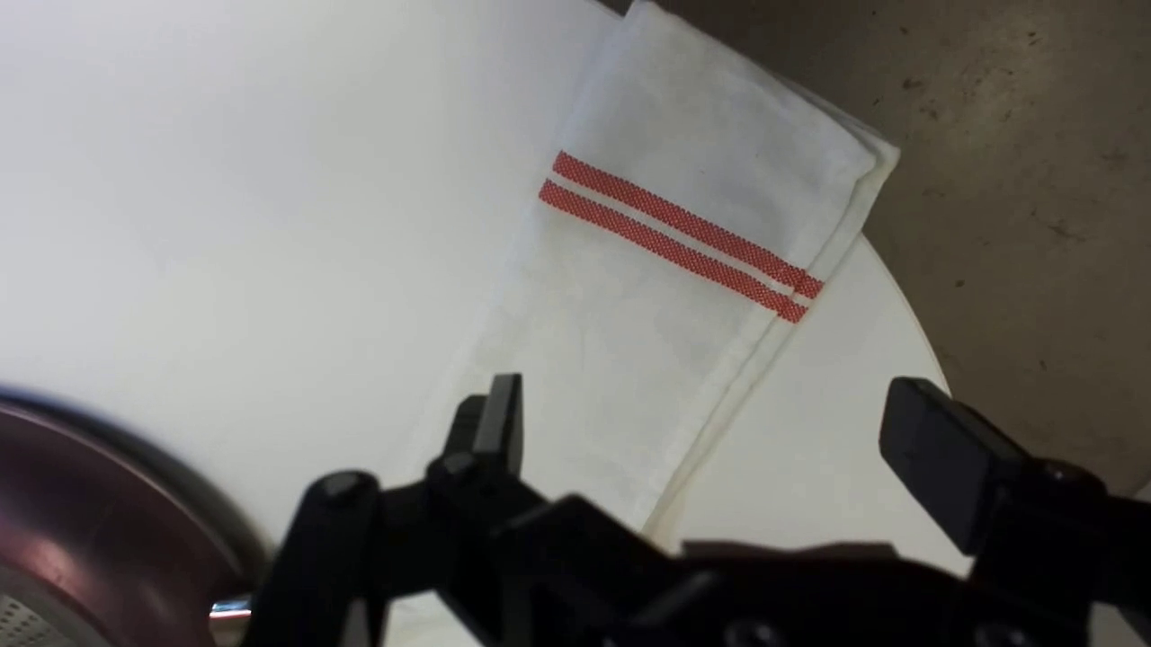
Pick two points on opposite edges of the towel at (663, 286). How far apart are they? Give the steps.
Actual size ≈ 14.3 cm
Opposite edges: (537, 209), (776, 355)
Apparent size = sqrt((776 - 537)^2 + (355 - 209)^2) = 280 px
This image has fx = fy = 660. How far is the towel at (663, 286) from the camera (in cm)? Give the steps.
Distance from the camera = focal length * actual size / apparent size = 660 * 14.3 / 280 = 33.7 cm
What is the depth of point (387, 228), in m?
0.311
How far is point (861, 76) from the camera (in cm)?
99.3
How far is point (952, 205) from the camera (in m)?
1.072
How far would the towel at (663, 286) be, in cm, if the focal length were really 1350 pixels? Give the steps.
Distance from the camera = focal length * actual size / apparent size = 1350 * 14.3 / 280 = 68.9 cm
